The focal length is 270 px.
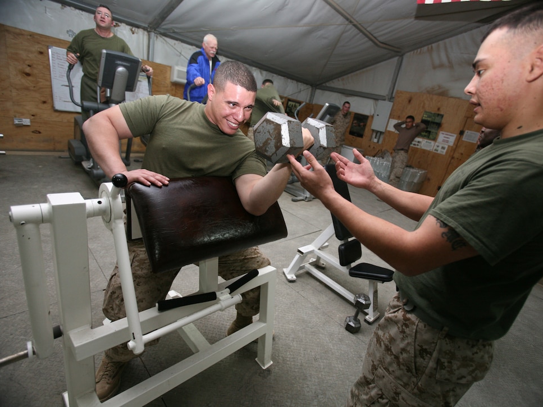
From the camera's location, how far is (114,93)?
3.00 metres

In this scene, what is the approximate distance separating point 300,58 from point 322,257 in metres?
5.21

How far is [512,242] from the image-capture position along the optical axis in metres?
0.58

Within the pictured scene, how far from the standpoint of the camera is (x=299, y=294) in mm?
2216

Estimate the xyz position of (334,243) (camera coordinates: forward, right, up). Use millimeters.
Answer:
(3186, 753, -470)

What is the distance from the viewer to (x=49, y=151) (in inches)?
173

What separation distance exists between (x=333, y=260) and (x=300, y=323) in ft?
2.14

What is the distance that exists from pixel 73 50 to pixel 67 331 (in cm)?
393

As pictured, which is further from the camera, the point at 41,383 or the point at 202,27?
the point at 202,27

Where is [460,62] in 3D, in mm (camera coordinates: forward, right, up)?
(5417, 3884, 2889)

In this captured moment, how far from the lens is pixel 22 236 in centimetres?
77

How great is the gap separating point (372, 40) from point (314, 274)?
5.27 m

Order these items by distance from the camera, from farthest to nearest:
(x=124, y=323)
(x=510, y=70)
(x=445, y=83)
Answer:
(x=445, y=83) → (x=124, y=323) → (x=510, y=70)

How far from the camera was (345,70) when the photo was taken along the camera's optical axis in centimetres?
718

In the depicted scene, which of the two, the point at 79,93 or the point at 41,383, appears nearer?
the point at 41,383

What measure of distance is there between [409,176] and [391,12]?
3123mm

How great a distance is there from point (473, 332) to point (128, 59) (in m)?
3.44

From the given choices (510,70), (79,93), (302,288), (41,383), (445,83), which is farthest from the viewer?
(445,83)

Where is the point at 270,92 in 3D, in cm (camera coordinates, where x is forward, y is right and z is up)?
(378, -1, 154)

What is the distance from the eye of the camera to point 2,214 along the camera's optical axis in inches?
100

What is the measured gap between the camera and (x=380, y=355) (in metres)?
0.94

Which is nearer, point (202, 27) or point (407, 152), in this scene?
point (202, 27)

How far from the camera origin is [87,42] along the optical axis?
3.43 metres
